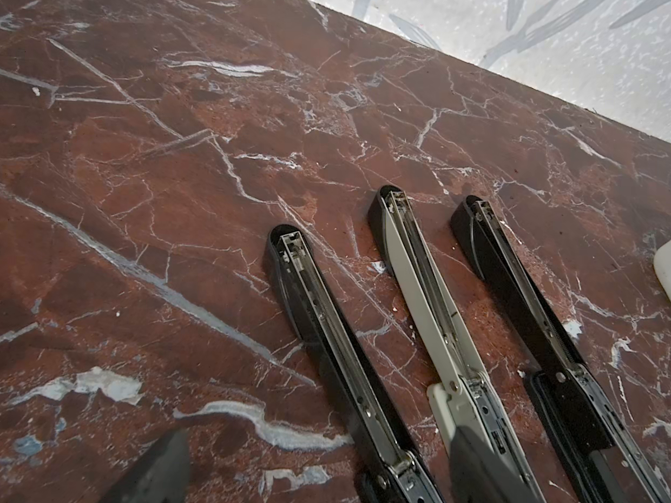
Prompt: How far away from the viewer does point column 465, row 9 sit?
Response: around 50.4 centimetres

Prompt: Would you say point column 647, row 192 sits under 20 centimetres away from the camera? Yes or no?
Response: no

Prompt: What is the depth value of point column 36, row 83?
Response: around 25.8 centimetres

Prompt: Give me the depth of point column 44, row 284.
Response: around 19.3 centimetres

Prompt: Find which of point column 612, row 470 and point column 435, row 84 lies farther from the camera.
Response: point column 435, row 84

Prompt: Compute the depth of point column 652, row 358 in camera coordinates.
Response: around 32.8 centimetres

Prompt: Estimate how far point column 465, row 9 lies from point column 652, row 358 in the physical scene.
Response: around 44.5 centimetres

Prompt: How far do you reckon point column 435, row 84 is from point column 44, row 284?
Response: around 44.0 centimetres

